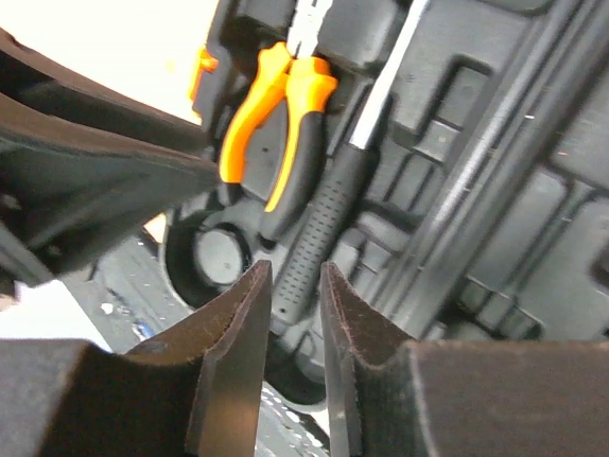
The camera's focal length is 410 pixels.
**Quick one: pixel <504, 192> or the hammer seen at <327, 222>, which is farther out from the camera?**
the hammer seen at <327, 222>

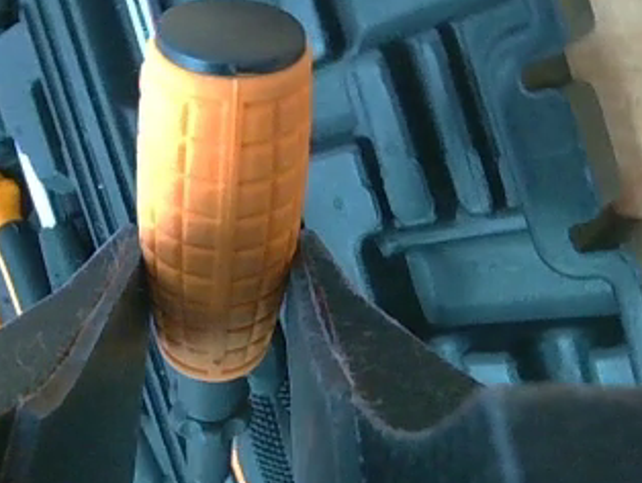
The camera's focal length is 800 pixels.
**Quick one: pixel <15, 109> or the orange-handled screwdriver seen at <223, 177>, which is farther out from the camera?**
pixel <15, 109>

